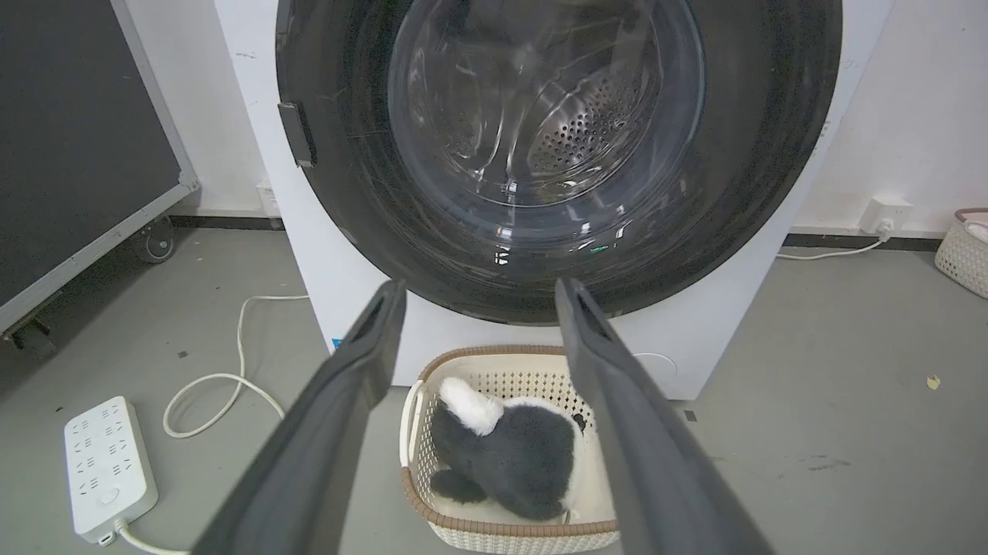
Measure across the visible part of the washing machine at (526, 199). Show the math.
Real span ≈ 59.4 cm
Edge pixels: (276, 199), (802, 199)
Span in the image = 802 − 276 = 526 px
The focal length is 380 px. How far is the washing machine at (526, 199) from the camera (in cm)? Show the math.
Distance from the camera = focal length × real span / span in the image = 380 × 59.4 / 526 = 42.9 cm
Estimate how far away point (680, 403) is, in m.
0.655
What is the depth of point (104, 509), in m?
0.487
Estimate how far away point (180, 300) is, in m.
0.898
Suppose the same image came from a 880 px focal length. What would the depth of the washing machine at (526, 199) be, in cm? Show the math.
Distance from the camera = focal length × real span / span in the image = 880 × 59.4 / 526 = 99.4 cm
